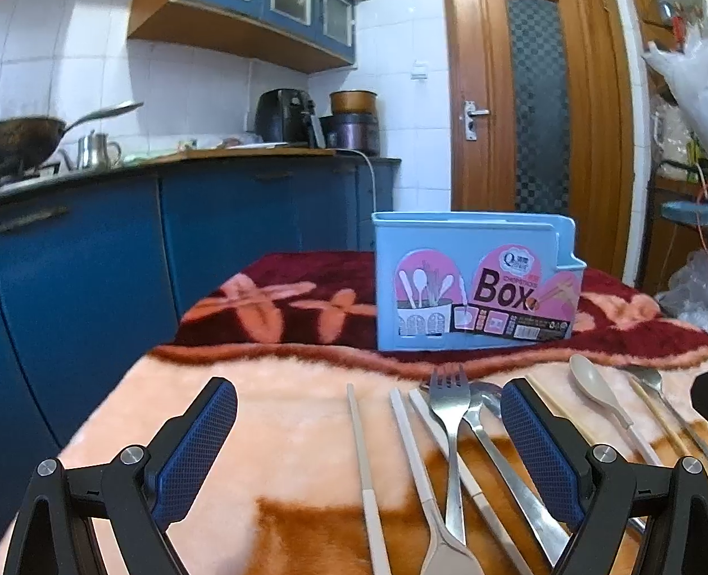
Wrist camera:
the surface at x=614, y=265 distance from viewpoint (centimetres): 123
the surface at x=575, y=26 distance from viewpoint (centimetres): 96
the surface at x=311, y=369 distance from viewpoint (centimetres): 25
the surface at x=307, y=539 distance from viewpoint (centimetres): 12
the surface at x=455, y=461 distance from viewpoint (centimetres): 15
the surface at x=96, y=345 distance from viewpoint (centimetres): 52
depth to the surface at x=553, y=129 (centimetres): 119
